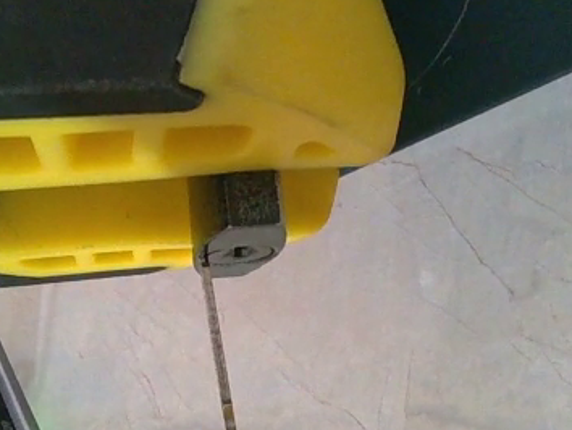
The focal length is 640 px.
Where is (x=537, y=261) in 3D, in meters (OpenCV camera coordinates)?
(0.076, 0.014, 0.199)

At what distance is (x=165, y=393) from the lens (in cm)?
29.0

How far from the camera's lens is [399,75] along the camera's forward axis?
0.088 meters

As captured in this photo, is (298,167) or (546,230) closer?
(298,167)

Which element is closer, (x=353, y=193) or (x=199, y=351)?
(x=353, y=193)

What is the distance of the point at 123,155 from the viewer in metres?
0.072

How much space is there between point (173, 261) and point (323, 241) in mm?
141

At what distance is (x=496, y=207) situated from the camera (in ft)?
0.694

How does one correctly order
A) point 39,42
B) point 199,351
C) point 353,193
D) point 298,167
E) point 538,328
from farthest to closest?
point 199,351, point 353,193, point 538,328, point 298,167, point 39,42

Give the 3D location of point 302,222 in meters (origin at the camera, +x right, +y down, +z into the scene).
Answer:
(0.003, 0.001, 0.110)

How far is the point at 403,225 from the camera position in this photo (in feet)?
0.762

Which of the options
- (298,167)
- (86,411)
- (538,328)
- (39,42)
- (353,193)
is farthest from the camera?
(86,411)

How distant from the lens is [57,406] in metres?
0.345

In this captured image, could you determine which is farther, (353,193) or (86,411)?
(86,411)

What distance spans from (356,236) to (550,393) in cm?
8.7

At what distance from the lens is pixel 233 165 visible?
0.080 meters

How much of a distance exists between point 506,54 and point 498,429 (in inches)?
5.56

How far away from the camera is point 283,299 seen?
0.259m

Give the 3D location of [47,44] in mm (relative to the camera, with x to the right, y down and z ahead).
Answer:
(-22, -15, 57)

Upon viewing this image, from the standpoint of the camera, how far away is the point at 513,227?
8.13 inches

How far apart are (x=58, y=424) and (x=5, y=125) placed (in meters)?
0.323

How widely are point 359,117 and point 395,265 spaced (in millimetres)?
155

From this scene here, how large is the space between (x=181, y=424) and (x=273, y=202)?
0.219m
